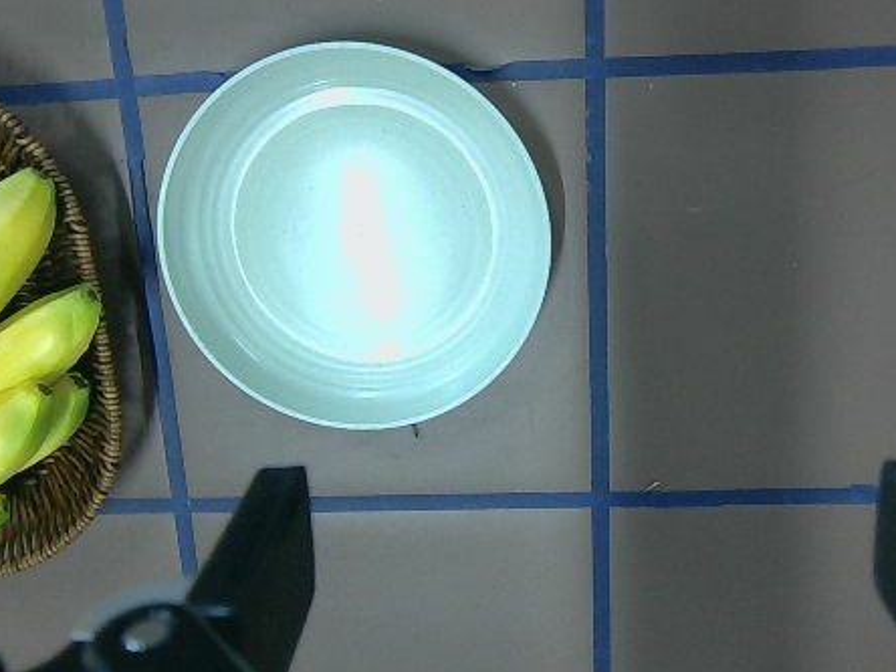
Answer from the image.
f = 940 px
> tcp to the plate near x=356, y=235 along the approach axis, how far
12.9 inches ahead.
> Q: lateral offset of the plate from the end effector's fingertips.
4.2 inches left.
